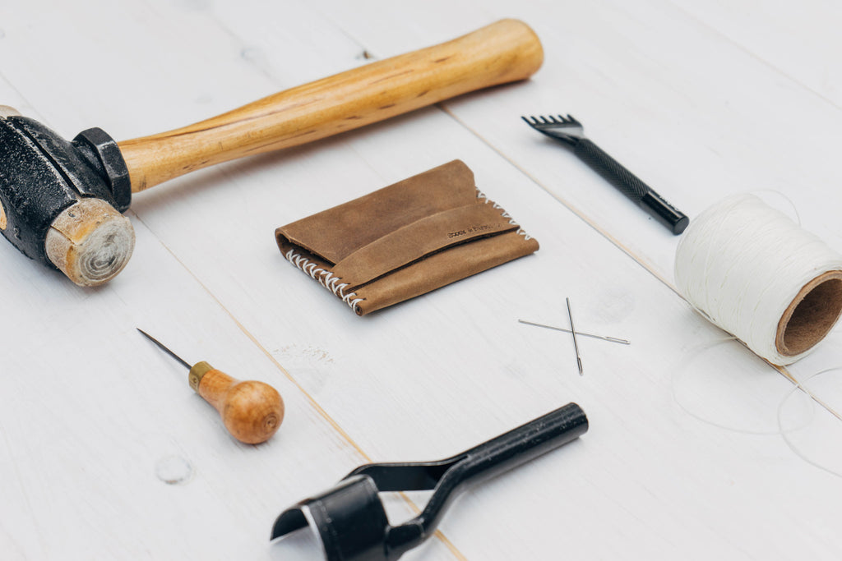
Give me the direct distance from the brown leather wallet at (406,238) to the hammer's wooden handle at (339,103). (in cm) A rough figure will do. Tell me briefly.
8 cm
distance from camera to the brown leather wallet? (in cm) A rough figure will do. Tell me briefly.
About 57 cm from the camera.
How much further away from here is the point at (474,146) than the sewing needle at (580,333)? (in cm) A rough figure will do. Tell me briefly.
That's about 8 cm.
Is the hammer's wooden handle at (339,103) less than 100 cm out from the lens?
Yes.
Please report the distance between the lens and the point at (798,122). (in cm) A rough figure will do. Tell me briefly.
Close to 66 cm.
